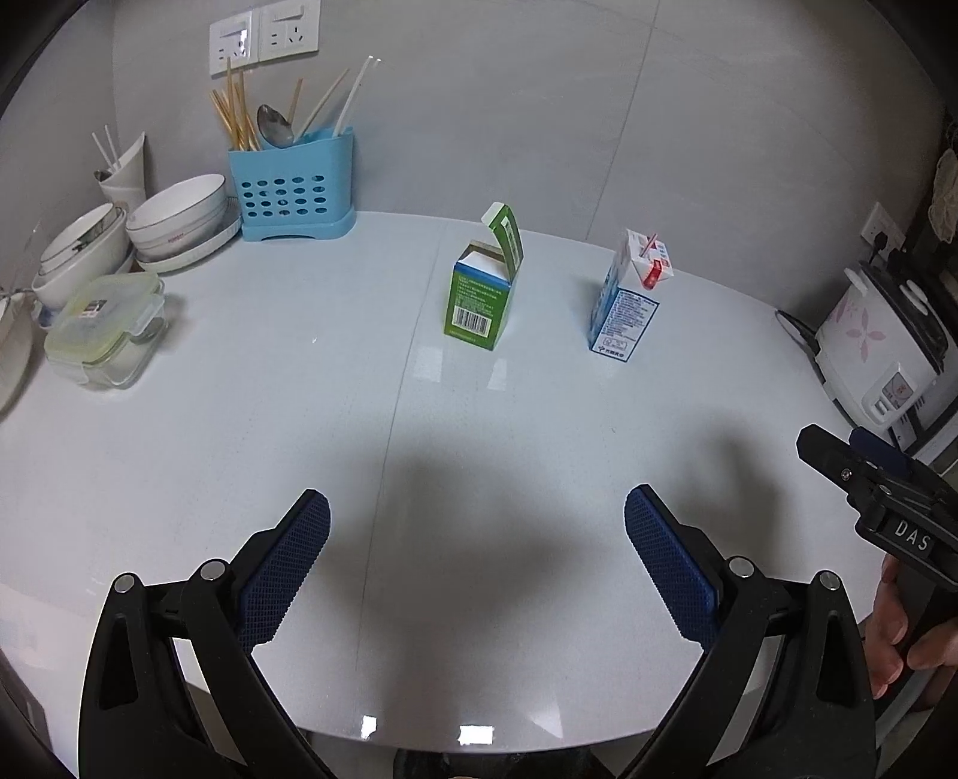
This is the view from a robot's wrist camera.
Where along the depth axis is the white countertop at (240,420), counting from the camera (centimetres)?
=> 24.3
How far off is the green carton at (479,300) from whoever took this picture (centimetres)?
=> 28.1
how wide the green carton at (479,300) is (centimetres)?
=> 4.9
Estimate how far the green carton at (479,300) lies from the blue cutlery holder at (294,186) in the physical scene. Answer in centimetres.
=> 28.1
